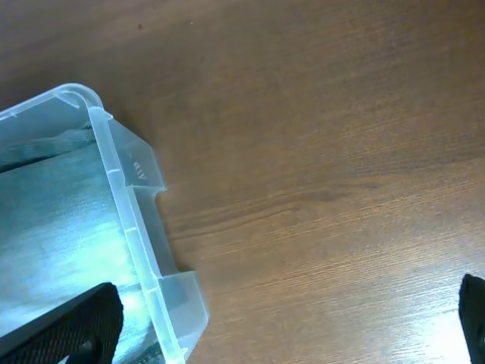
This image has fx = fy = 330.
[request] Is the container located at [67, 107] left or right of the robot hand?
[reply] Left.
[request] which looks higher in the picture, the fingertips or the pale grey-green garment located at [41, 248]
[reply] The pale grey-green garment located at [41, 248].
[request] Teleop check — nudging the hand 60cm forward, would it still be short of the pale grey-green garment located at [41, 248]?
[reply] No.
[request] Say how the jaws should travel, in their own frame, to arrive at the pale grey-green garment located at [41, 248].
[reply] 27.8cm to the left, then 16.0cm down, then 24.2cm forward.
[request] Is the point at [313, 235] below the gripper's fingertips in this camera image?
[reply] No.
